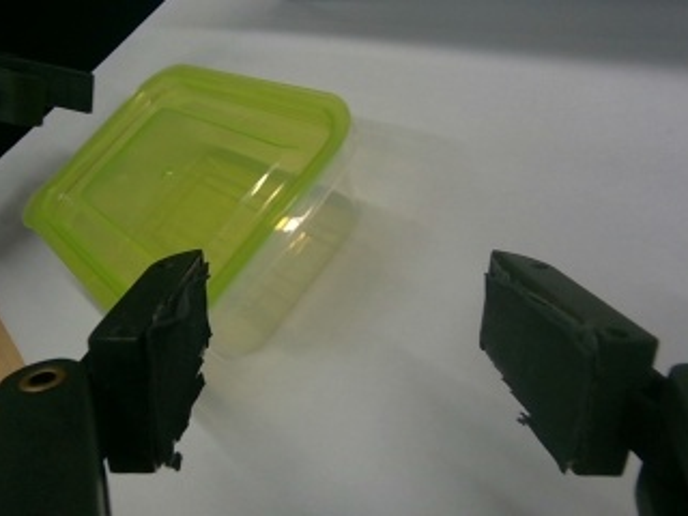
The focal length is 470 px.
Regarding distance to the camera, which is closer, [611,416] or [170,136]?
[611,416]

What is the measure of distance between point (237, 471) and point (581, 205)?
0.153 metres

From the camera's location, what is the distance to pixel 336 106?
0.171 m

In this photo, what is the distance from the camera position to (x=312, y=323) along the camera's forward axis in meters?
0.183

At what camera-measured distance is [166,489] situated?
0.554ft

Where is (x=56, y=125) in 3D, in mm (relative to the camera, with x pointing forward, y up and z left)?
(374, 112, 242)

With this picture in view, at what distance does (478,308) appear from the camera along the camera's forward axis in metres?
0.163

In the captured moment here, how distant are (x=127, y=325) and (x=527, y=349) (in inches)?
2.76

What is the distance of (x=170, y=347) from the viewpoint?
7.4 cm

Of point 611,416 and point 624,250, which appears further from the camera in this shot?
point 624,250

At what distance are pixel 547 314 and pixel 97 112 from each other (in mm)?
380

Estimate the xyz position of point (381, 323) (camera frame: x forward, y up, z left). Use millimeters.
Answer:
(173, -24, -13)

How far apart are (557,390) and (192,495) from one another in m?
0.139

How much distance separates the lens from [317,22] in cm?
30.7

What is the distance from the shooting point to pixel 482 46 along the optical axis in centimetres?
23.4

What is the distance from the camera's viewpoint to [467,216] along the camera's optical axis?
18.4cm

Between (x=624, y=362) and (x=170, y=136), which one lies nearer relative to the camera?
(x=624, y=362)
